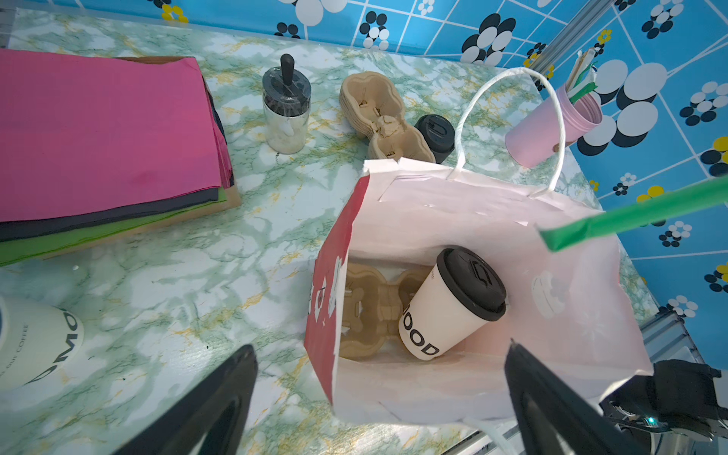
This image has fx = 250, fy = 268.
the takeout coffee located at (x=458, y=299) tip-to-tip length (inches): 5.3
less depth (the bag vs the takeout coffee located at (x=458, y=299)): bag
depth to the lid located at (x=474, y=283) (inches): 10.2
